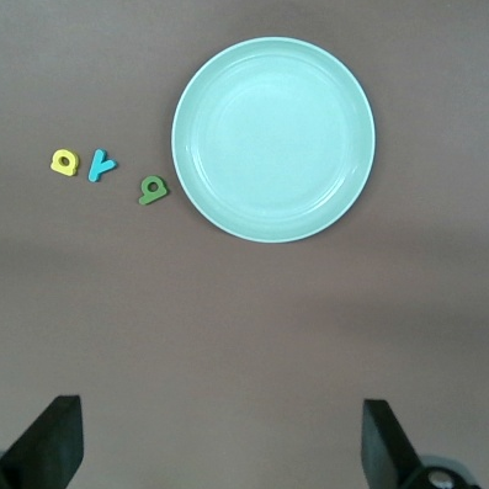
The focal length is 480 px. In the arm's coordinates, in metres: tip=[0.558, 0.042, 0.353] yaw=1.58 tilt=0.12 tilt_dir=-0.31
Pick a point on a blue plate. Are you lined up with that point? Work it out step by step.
Blue plate: at (275, 128)
Spot straight below the gripper: (256, 215)
Error right in the image ≈ 0.020 m
Error up in the image ≈ 0.090 m
Image right, in the arm's axes = (cos(yaw), sin(yaw)) = (cos(1.58), sin(1.58)) = (-0.009, 1.000)
Image up, in the arm's axes = (-sin(yaw), cos(yaw)) = (-1.000, -0.009)
Move = error right × image right + error up × image up = 0.020 × (-0.009, 1.000) + 0.090 × (-1.000, -0.009) = (-0.090, 0.019) m
New position = tip + move = (0.558, 0.042) + (-0.090, 0.019) = (0.468, 0.061) m
Distance to move = √((-0.090)² + 0.019²) = 0.092 m
Lined up (within 0.02 m)? 0.092 ≥ 0.02, so no
